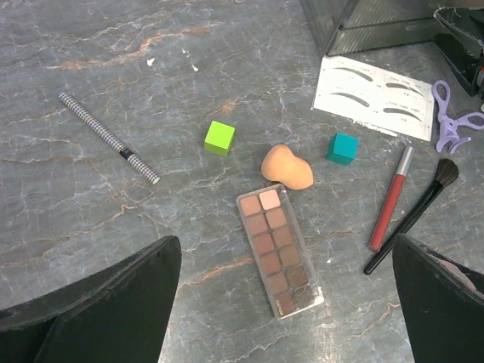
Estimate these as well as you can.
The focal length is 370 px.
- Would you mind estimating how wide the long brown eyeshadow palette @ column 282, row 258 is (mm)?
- approx. 52 mm
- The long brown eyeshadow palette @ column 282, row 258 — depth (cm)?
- approx. 37.2 cm
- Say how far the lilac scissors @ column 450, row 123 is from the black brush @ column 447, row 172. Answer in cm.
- approx. 6.2 cm
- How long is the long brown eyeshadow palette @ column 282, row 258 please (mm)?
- approx. 128 mm
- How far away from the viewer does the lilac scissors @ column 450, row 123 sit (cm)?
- approx. 44.6 cm
